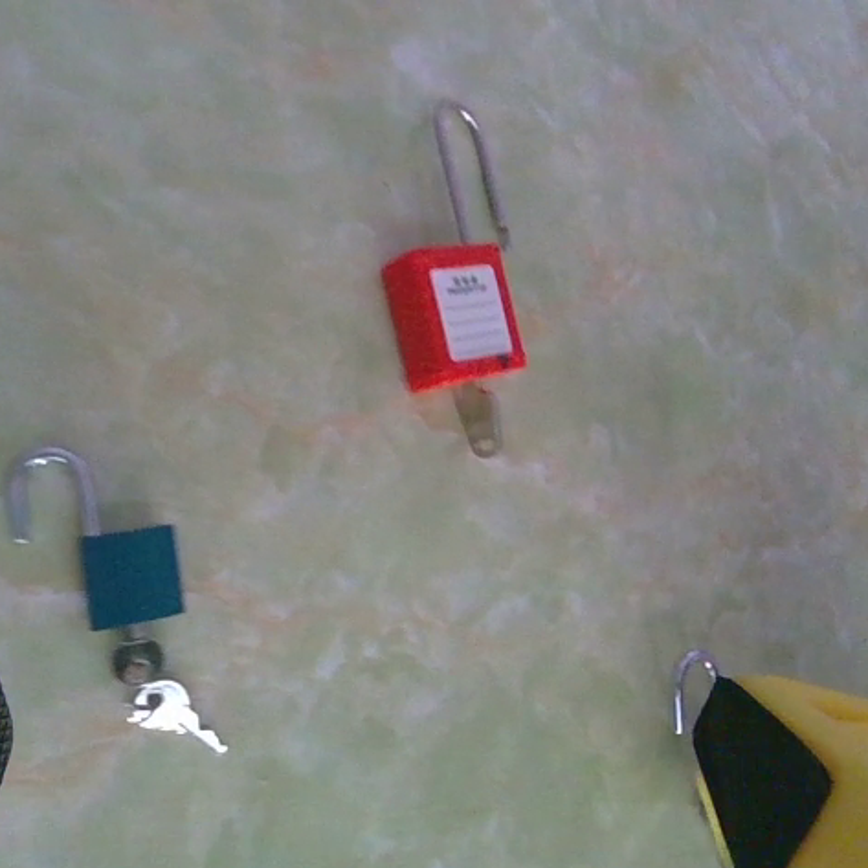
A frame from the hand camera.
- Is the blue padlock near (133, 575) beyond a 0.21 metres straight-line reach from the fingertips of the gripper? Answer in JSON.
- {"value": false}
- To bring the red padlock near (454, 322) to the small silver key near (173, 712), should the robot move it toward the left or the right side of the image? Answer in JSON.
- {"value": "left"}
- So the gripper's too far from the small silver key near (173, 712) — which way should it move in the image, up or down? Answer in JSON.
- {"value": "down"}
